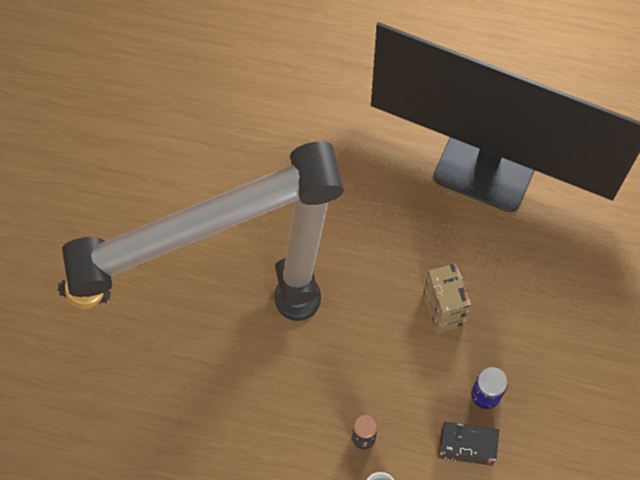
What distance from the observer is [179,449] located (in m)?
2.780

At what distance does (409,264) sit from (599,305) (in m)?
0.451

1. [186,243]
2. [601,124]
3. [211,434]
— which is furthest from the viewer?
[211,434]

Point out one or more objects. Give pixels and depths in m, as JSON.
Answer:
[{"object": "box", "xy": [468, 443], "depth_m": 2.703}, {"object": "can", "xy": [364, 431], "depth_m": 2.657}]

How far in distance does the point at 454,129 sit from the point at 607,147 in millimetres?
383

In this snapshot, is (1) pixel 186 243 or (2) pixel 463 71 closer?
(1) pixel 186 243

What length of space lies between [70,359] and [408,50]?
104.0cm

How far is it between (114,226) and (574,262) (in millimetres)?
1096

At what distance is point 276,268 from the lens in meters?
2.774

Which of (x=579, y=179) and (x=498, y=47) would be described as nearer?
(x=579, y=179)

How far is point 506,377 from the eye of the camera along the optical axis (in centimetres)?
270.5

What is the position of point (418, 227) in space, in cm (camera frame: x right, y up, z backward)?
(23.5, 3.0, -296.7)

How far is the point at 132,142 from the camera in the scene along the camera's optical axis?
3051 mm

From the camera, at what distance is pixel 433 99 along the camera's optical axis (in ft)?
9.207

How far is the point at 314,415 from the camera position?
2.806 m

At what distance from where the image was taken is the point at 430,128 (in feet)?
9.651

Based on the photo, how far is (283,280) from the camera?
9.015 feet

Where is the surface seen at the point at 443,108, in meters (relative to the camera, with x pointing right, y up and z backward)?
(0.281, 0.299, -2.824)
